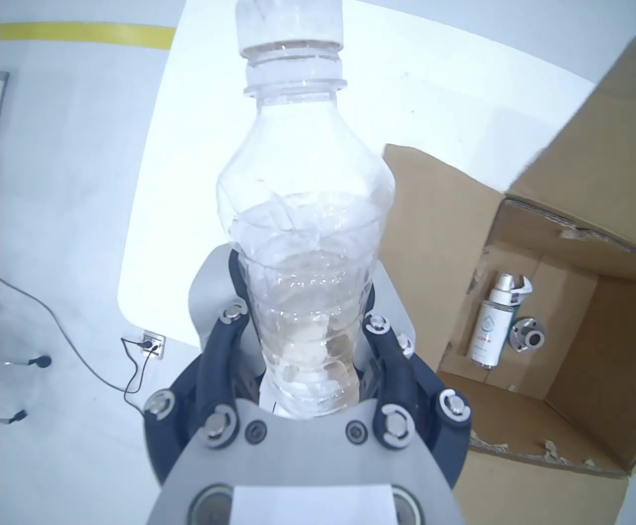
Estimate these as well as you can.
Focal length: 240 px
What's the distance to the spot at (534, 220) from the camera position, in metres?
Maybe 0.226m.

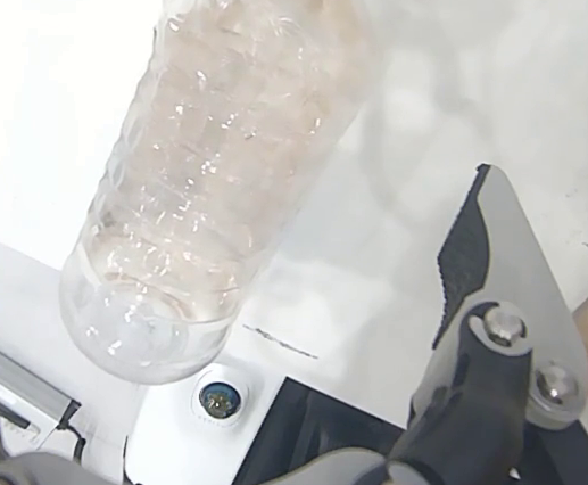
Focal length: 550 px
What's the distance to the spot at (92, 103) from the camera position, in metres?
Maybe 0.205m.

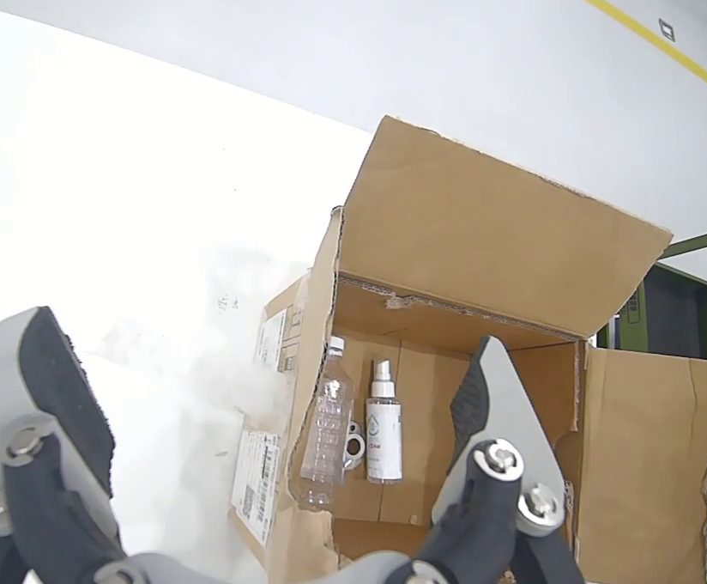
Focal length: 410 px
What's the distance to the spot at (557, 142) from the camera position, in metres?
Maybe 1.806m.

